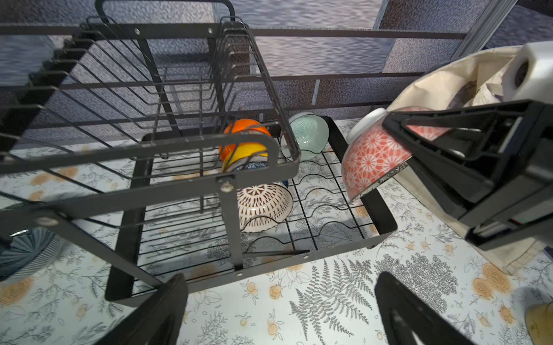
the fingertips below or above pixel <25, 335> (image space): above
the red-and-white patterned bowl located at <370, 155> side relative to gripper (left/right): right
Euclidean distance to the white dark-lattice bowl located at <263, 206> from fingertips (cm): 26
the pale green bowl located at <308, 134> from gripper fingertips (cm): 36
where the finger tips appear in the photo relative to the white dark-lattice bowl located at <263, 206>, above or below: below
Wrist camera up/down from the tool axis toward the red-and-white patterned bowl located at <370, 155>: up
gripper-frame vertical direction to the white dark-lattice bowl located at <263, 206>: down
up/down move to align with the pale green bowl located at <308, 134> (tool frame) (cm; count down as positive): 4
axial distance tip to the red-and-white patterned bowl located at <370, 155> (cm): 8
